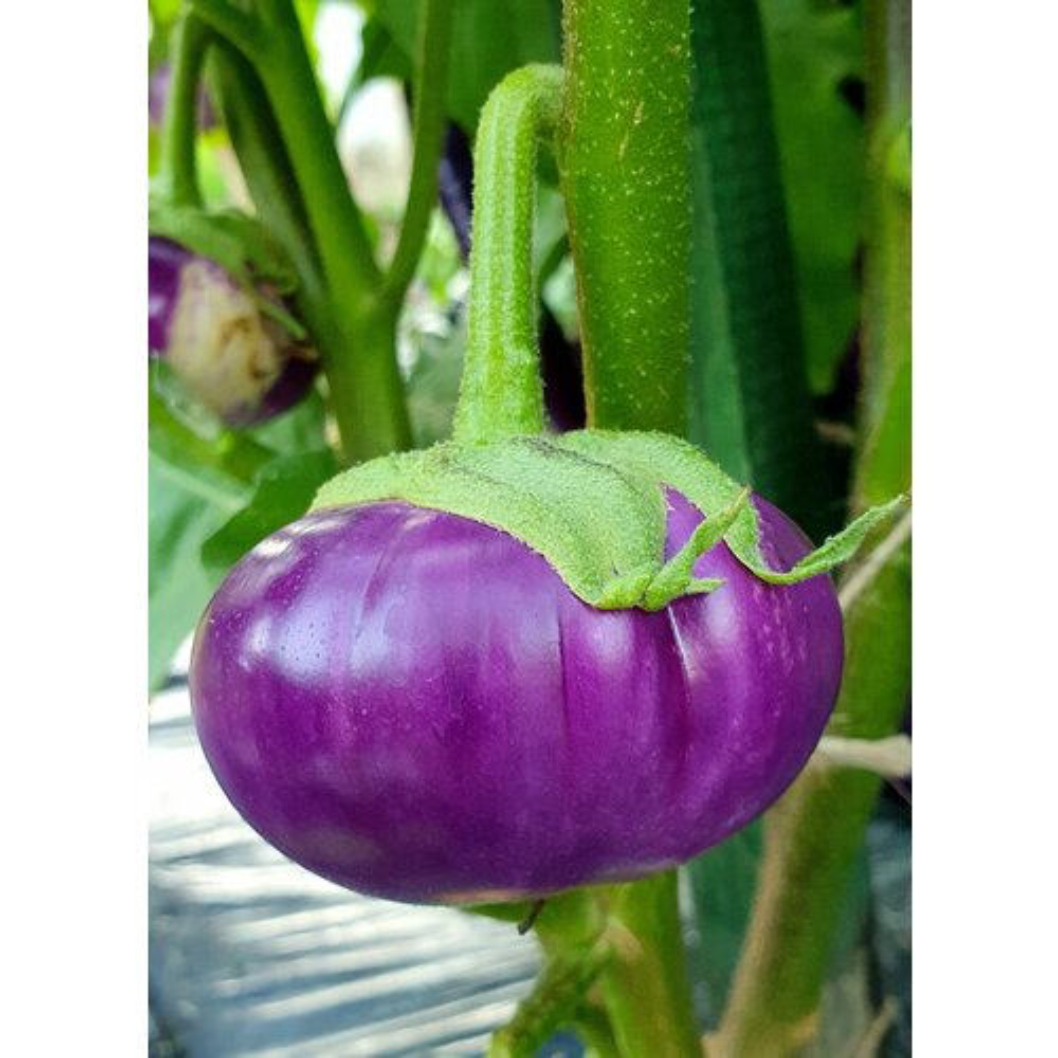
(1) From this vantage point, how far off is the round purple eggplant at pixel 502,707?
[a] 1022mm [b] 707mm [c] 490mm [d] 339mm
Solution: d
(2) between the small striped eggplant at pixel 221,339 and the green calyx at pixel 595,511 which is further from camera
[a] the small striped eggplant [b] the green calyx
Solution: a
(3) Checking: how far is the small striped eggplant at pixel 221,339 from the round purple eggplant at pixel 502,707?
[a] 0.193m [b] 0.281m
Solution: a
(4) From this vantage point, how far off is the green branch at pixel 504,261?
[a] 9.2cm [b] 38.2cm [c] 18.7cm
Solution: b
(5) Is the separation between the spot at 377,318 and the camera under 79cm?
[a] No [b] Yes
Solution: b
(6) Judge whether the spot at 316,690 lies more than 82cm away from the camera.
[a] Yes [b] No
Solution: b
